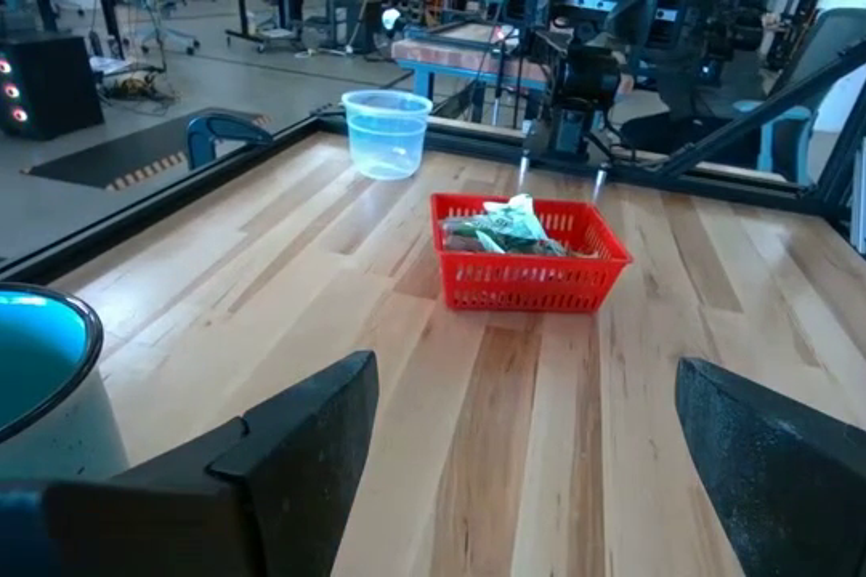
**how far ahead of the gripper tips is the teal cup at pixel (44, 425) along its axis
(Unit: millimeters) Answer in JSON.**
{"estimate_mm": 49}

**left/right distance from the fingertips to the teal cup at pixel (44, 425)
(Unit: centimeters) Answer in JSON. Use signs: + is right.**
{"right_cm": -15.9}

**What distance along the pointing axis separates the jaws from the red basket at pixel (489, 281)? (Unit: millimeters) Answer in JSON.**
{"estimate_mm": 280}

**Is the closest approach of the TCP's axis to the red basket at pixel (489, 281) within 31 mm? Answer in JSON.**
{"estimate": false}

